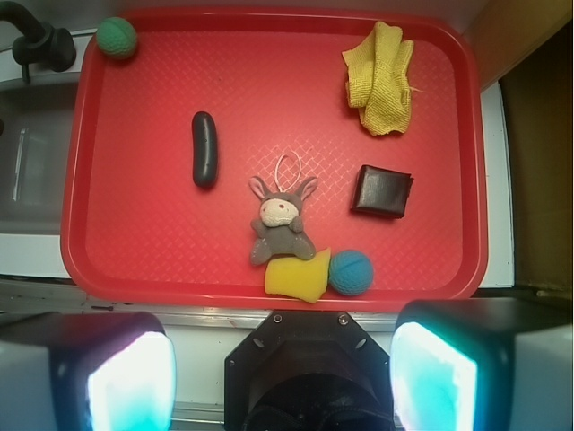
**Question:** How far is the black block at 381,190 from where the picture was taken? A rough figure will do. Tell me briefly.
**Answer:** Looks like 0.28 m.

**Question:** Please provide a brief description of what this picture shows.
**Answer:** The picture shows a red tray holding a grey plush animal, a yellow cloth, a yellow piece, a dark block, a dark elongated object, and a green and a blue ball, with parts of a gripper at the bottom edge.

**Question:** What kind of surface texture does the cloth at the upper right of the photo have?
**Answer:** The cloth has a coarse, woven-looking texture.

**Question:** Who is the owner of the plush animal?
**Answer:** The photo cannot tell.

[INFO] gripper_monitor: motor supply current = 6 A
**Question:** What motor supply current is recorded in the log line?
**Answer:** The recorded motor supply current is 6 A.

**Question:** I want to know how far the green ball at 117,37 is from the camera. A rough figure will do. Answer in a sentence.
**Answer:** It's 0.29 m away.

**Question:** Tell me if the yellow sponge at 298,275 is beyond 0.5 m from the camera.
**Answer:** No.

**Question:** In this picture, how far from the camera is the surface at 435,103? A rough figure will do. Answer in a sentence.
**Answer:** That's 0.30 m.

